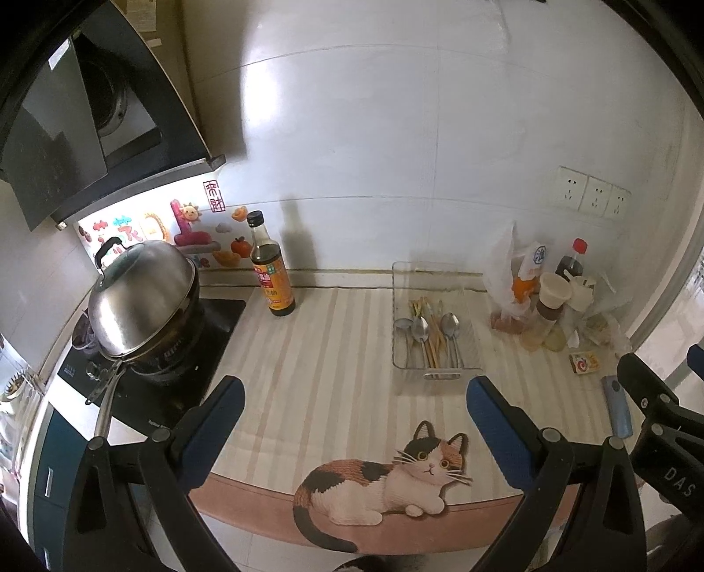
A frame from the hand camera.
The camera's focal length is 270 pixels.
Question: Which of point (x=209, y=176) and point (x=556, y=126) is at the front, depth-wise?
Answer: Point (x=556, y=126)

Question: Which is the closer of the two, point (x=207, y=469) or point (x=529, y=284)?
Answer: Point (x=207, y=469)

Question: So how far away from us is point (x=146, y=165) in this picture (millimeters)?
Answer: ~389 millimetres

